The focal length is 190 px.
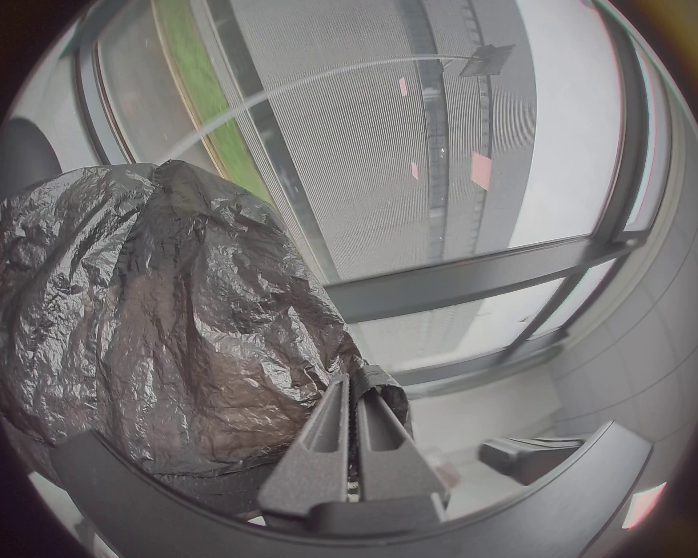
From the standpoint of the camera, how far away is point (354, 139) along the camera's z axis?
1.291 ft

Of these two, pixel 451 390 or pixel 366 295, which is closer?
pixel 366 295

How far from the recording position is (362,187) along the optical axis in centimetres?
48.9

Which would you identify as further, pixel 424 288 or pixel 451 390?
pixel 451 390

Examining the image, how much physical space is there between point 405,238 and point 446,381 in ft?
6.600

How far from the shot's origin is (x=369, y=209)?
53.8 centimetres

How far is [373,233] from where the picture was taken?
1.968ft

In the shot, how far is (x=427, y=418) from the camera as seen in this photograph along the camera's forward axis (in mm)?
1934

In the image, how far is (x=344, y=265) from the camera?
69.3 centimetres

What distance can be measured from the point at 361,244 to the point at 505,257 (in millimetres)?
624

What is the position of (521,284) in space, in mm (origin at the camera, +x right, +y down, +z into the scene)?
(679, 21, 576)

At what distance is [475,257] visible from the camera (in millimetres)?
680

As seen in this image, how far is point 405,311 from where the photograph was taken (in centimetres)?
64.8

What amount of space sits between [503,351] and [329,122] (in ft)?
7.802

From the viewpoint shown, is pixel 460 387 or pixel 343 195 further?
pixel 460 387

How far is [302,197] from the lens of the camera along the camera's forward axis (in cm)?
50.1

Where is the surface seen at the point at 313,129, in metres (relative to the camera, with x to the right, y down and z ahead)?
(-0.083, -0.357, 0.371)

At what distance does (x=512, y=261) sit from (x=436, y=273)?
353 millimetres

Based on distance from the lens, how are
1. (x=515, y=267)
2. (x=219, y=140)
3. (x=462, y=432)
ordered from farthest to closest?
1. (x=462, y=432)
2. (x=515, y=267)
3. (x=219, y=140)

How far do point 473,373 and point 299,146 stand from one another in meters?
2.498

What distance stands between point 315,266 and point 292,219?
20.9 centimetres

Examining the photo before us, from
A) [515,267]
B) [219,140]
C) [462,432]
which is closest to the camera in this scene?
[219,140]

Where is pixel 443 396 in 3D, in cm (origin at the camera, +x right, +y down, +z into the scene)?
(123.6, 152.2, 205.6)
